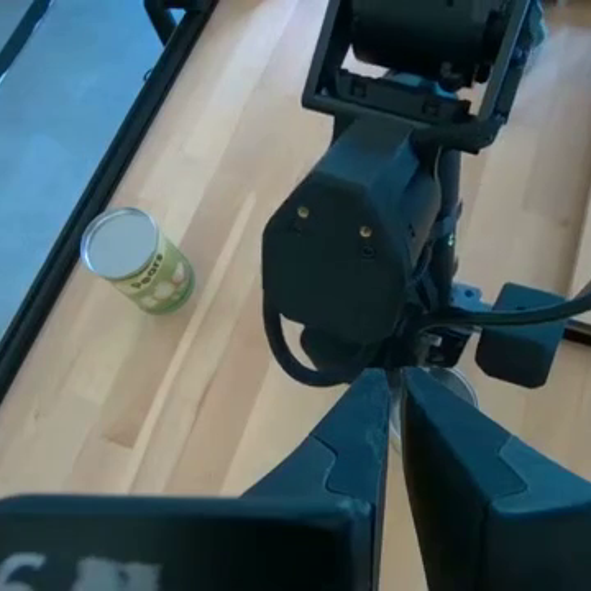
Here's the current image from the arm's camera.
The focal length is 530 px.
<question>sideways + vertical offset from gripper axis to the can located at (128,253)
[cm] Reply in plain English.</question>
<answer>Move 19.1 cm to the left and 6.1 cm down.</answer>
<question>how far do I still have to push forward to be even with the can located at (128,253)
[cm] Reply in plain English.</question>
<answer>Roughly 34.2 cm ahead of the tips.</answer>
